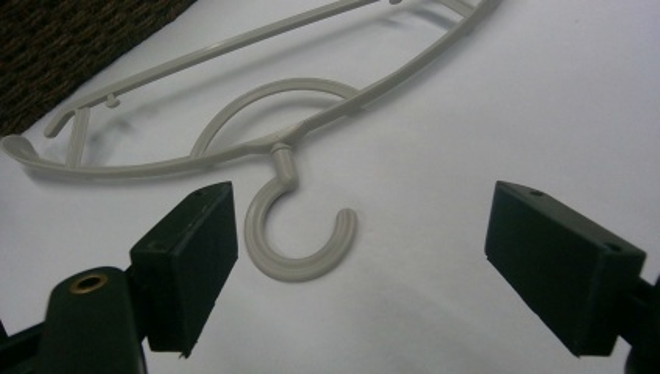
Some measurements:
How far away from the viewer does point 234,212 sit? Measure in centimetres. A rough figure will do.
10 cm, roughly.
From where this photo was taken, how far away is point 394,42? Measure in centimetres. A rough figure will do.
Somewhere near 25 cm.
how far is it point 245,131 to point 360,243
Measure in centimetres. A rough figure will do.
Straight line: 12 cm.
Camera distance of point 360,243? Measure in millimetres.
It's 182 mm away.
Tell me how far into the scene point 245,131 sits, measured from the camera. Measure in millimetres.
It's 244 mm away.
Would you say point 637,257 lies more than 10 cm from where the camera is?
no
